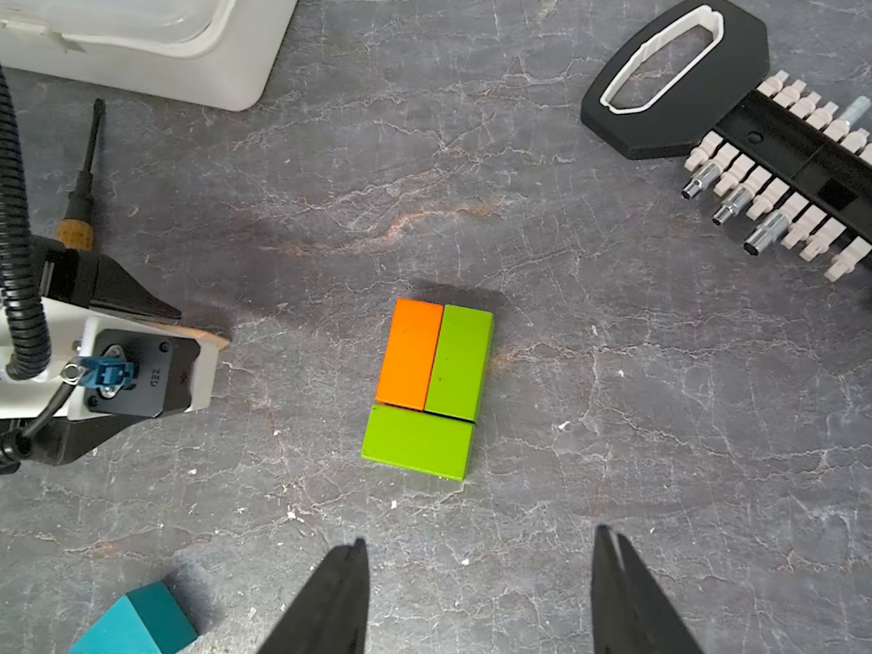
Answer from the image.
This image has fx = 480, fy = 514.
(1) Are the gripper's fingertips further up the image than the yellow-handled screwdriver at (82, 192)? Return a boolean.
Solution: False.
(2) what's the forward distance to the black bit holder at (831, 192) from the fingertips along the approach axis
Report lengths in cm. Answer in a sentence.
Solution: To be level with the black bit holder at (831, 192), the gripper must still advance 24.1 centimetres.
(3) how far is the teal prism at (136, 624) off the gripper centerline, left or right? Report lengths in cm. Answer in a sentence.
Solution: The left/right displacement of the teal prism at (136, 624) relative to the tool tip is 18.5 centimetres to the left.
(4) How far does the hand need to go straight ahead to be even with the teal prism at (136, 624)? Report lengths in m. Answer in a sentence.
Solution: The approach-axis offset between the TCP and the teal prism at (136, 624) is 0.101 metres.
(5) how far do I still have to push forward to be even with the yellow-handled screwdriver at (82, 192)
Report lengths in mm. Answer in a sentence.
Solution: In the pointing direction, the distance still to close between the jaws and the yellow-handled screwdriver at (82, 192) is 294 millimetres.
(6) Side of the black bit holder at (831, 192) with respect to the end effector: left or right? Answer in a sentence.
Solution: To center on the black bit holder at (831, 192), the arm must translate right.
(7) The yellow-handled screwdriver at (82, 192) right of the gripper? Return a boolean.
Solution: false
